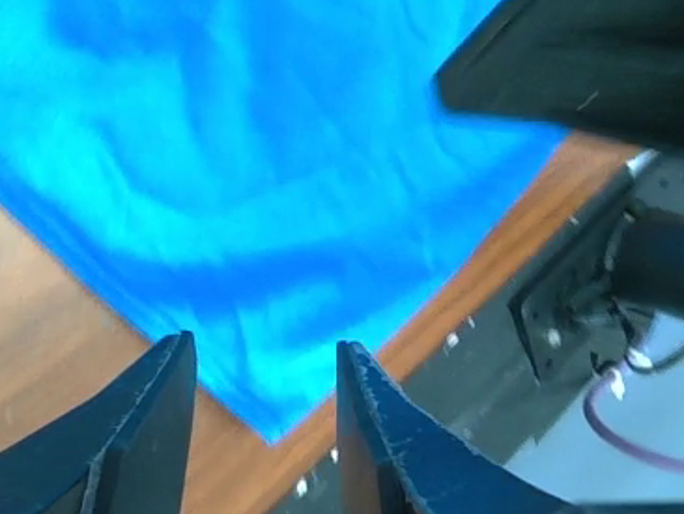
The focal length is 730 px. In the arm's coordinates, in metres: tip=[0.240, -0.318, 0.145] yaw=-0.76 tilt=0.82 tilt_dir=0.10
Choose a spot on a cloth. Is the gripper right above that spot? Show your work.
Cloth: pixel (165, 2)
Where the gripper would land: (54, 222)
Gap right in the image ~ 0.045 m
Gap up in the image ~ 0.075 m
Image right, in the arm's axes = (cos(yaw), sin(yaw)) = (cos(-0.76), sin(-0.76)) = (0.725, -0.689)
Image up, in the arm's axes = (-sin(yaw), cos(yaw)) = (0.689, 0.725)
Move = gap right * image right + gap up * image up = 0.045 * (0.725, -0.689) + 0.075 * (0.689, 0.725) = (0.084, 0.023) m
Goal = tip + move = (0.240, -0.318) + (0.084, 0.023) = (0.324, -0.295) m
Distance to move = sqrt(0.084**2 + 0.023**2) = 0.087 m
Lined up (within 0.02 m)? 0.087 >= 0.02, so no
